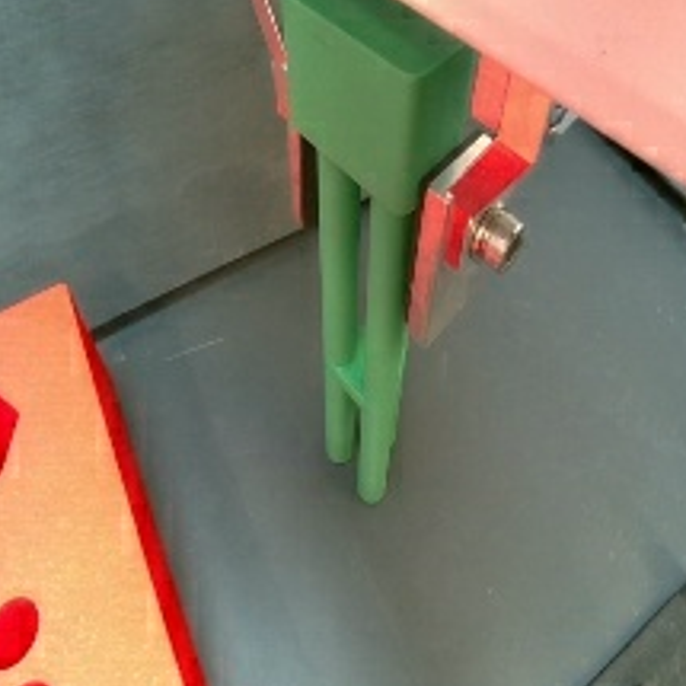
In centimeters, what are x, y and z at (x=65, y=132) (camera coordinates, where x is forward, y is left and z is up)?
(23.1, 12.9, 7.4)

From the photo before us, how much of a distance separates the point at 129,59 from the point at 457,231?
200 mm

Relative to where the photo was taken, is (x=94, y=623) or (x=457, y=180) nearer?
(x=457, y=180)

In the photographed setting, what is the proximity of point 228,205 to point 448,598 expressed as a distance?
0.583 ft

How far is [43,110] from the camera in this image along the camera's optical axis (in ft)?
0.74

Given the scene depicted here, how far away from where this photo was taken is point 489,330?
0.26m

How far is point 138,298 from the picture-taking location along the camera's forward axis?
250 mm

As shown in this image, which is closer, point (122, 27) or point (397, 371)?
point (397, 371)

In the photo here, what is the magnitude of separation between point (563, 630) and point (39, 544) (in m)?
0.19

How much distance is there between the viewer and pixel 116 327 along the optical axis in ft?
0.83

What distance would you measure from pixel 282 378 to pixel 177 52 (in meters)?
0.13

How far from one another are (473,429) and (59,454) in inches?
6.62

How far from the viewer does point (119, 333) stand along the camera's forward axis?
9.93 inches

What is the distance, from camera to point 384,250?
12.8 cm

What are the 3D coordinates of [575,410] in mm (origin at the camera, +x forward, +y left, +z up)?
(235, -110, -24)

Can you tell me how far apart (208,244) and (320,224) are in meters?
0.13

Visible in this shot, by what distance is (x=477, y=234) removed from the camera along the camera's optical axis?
0.11 m

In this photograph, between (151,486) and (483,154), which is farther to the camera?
(151,486)

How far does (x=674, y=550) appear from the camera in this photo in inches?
8.04

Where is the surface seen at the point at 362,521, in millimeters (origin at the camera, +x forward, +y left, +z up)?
(209, -8, -56)

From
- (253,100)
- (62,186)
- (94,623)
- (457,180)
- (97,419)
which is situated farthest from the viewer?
(253,100)

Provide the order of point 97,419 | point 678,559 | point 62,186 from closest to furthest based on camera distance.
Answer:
point 97,419 < point 678,559 < point 62,186

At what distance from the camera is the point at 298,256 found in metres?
0.28
